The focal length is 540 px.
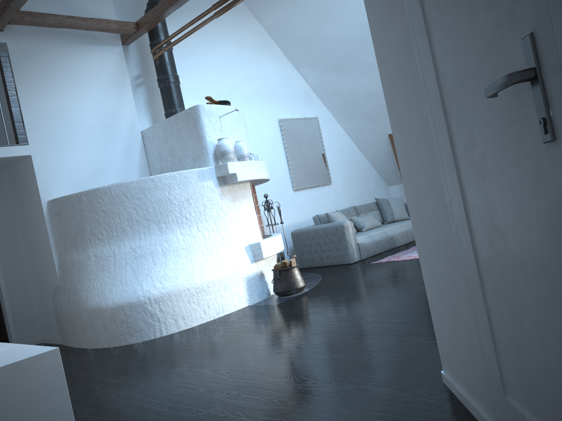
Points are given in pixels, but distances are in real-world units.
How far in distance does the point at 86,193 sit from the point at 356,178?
564 cm

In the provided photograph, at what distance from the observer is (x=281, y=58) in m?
9.18

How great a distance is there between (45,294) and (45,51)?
2767 millimetres

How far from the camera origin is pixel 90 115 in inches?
254

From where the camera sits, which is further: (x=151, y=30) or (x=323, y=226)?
(x=323, y=226)

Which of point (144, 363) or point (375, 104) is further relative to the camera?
point (375, 104)

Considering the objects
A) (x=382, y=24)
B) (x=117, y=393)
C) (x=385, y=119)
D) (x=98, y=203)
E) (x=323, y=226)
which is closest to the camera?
(x=382, y=24)

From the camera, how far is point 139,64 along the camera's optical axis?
723cm

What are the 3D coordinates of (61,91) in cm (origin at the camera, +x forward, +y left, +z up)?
(625, 252, 136)

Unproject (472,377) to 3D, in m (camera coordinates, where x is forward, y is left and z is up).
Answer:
(2.11, -0.74, -0.65)

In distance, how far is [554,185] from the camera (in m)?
1.10

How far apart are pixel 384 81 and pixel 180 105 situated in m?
4.86

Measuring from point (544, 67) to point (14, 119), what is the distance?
232 inches

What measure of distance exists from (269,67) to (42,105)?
3987 millimetres

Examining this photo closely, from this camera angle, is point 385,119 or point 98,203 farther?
point 385,119

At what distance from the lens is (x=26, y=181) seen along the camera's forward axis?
20.0 feet

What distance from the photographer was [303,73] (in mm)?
9420

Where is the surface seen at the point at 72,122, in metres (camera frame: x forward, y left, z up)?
(6.28, 2.41, 1.02)

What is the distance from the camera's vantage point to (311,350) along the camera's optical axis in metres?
3.63

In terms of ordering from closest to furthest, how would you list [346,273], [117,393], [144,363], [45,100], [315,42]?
[117,393] → [144,363] → [45,100] → [346,273] → [315,42]

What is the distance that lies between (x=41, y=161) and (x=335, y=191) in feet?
16.9

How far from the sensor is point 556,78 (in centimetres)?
101

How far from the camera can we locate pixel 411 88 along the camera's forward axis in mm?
2082
